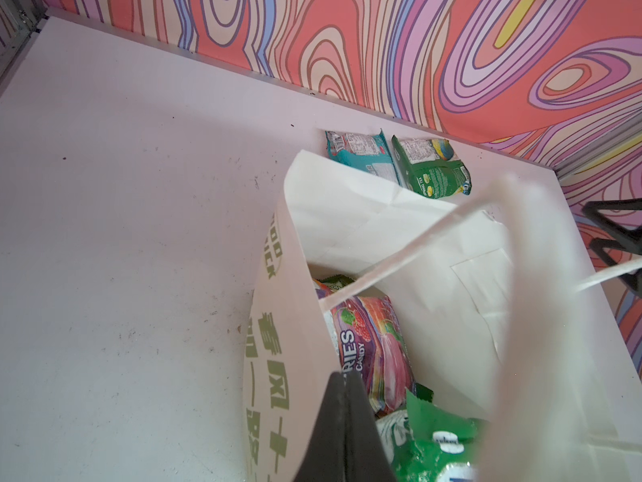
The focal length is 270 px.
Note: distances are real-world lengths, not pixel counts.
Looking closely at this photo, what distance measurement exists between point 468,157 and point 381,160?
282 mm

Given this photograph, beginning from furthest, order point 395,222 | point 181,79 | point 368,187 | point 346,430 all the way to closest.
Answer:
point 181,79 → point 395,222 → point 368,187 → point 346,430

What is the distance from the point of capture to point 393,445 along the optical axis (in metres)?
0.18

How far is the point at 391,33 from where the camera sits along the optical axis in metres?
0.47

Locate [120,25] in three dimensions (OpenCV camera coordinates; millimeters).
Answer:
(-326, -330, 460)

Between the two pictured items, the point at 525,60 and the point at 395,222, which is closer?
the point at 395,222

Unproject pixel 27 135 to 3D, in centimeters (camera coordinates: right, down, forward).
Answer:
(-35.0, -11.9, 34.6)

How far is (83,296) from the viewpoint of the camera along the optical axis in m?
0.30

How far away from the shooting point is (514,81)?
21.26 inches

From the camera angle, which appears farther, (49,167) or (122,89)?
(122,89)

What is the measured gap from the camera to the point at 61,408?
269 millimetres

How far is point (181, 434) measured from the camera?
0.28 m

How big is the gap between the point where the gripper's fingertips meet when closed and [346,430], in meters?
0.03

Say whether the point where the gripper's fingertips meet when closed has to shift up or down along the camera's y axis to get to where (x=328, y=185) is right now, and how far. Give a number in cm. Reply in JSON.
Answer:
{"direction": "up", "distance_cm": 8.1}

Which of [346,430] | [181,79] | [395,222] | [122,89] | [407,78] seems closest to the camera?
[346,430]

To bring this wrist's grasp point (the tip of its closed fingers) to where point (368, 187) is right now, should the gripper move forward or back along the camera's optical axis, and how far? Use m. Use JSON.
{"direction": "forward", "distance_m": 0.076}

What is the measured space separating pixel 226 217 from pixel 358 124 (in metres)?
0.32

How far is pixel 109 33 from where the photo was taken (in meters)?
0.43

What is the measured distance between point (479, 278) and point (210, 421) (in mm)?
303

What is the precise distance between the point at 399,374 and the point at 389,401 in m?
0.02

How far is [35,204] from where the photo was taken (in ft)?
1.06

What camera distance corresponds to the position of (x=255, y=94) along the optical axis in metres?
0.48

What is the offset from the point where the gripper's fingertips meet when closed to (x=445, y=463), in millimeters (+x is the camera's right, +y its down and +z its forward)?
(72, 82, 70)

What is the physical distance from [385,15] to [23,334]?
24.13 inches

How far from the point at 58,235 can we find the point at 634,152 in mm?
1123

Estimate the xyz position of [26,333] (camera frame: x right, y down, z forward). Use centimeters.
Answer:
(-28.2, 8.3, 28.1)
